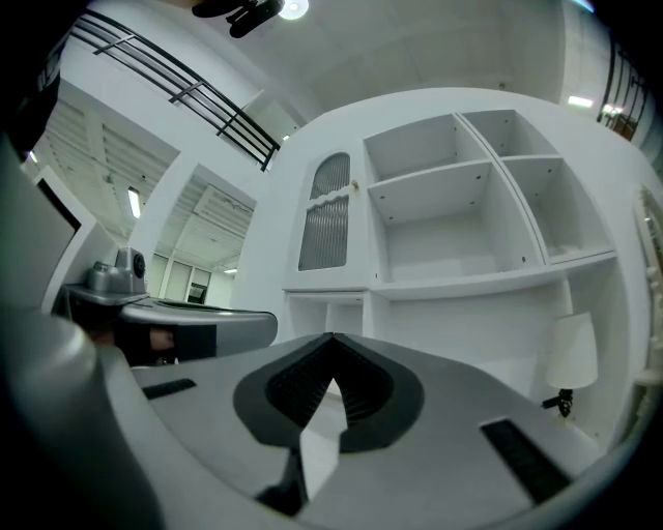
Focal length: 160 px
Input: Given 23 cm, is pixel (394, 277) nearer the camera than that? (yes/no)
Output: No
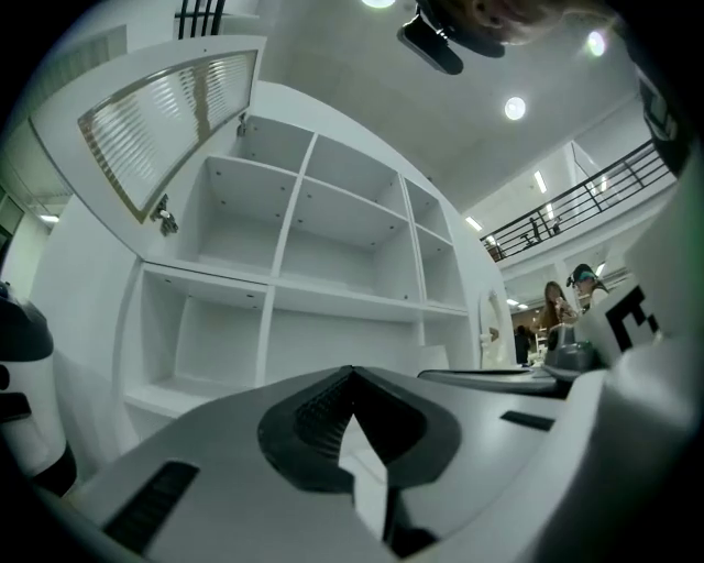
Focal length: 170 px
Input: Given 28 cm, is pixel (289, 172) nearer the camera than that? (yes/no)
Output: No
